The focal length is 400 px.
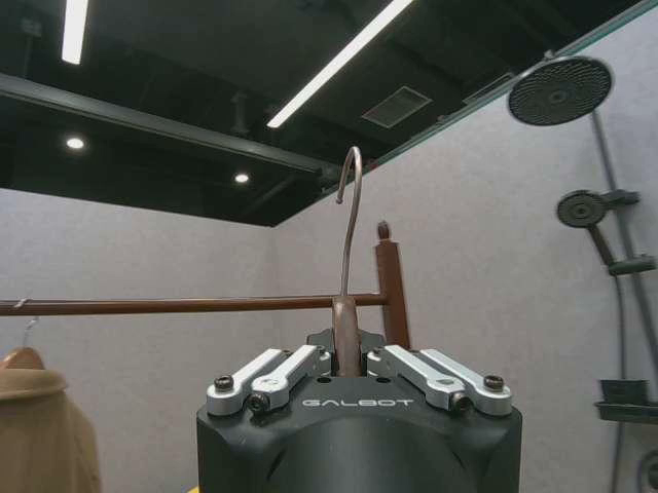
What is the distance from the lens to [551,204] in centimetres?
127.7

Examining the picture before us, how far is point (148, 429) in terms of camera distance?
7.007 ft

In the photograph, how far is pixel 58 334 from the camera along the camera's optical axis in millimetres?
2000

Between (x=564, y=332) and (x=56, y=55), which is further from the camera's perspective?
(x=56, y=55)

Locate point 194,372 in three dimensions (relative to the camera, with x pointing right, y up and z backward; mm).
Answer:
(-760, -718, -2343)

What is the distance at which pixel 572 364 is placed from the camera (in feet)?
3.896

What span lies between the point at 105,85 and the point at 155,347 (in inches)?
124.42

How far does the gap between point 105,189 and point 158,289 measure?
9.023ft

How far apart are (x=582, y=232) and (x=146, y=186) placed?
475.4cm

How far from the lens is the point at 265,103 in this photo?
451.5cm

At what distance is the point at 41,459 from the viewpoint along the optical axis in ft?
1.569

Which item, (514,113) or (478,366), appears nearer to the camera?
(514,113)

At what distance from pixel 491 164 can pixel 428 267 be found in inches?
18.18

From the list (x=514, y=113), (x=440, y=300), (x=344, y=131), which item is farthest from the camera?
(x=344, y=131)

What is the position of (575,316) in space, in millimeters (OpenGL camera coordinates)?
(748, -201, -1194)

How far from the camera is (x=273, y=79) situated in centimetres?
365.9

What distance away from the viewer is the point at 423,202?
5.567 feet

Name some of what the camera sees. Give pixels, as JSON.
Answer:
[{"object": "metal hook", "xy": [352, 211]}, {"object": "top bar", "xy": [195, 304]}]
